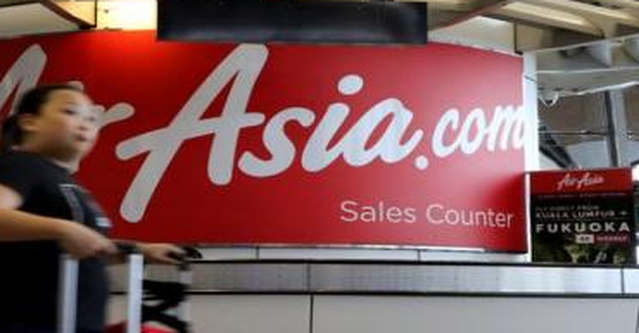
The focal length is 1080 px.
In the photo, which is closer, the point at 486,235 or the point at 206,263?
the point at 206,263

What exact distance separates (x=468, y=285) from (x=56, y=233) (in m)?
4.01

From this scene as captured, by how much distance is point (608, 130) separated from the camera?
1534 cm

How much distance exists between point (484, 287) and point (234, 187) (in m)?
3.09

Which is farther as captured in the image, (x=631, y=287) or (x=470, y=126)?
(x=470, y=126)

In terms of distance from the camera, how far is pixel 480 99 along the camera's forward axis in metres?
9.40

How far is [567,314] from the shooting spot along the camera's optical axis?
20.0 feet

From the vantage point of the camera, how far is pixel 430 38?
30.2ft

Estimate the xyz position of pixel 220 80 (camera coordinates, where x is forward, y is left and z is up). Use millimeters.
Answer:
(8675, 799, 695)

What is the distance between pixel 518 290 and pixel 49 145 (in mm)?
3941

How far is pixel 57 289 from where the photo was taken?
7.75ft

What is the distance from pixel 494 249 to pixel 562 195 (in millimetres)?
730

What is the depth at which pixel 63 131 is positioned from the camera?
8.29 feet

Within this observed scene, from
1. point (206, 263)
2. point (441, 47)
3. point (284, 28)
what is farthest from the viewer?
point (441, 47)

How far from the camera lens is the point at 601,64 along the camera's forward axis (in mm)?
10823

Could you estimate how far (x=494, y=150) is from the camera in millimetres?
9416

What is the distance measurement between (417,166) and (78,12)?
3031 millimetres

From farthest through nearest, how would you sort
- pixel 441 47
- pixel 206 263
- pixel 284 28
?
pixel 441 47
pixel 284 28
pixel 206 263

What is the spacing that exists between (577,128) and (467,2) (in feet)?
25.3

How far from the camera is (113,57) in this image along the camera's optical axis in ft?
28.7

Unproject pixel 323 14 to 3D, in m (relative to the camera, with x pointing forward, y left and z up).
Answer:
(7.69, -0.03, 1.07)

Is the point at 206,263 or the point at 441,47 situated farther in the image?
the point at 441,47

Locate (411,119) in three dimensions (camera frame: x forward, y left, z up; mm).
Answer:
(9013, -756, 384)
